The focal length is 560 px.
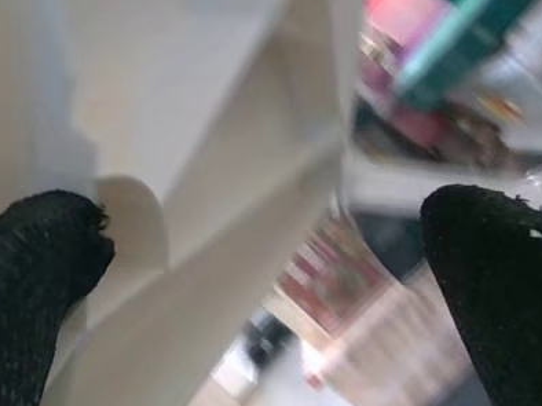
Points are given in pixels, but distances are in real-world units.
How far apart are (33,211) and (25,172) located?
1.7cm

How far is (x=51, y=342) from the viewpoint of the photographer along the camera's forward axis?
3.05 inches

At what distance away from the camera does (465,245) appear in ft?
0.295

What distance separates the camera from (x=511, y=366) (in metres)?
0.078

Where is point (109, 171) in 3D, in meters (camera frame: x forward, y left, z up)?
(0.101, 0.030, 0.006)

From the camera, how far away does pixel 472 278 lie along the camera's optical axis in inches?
3.45

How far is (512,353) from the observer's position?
0.256 feet

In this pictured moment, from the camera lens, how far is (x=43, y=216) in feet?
0.256

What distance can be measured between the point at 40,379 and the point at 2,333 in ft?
0.048

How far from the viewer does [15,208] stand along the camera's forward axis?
3.08 inches

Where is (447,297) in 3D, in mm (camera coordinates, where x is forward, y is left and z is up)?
(100, -30, -16)

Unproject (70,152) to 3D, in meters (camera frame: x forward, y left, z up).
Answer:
(0.094, 0.035, 0.009)

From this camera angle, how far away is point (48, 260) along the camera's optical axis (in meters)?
0.076

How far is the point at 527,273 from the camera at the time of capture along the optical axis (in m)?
0.076
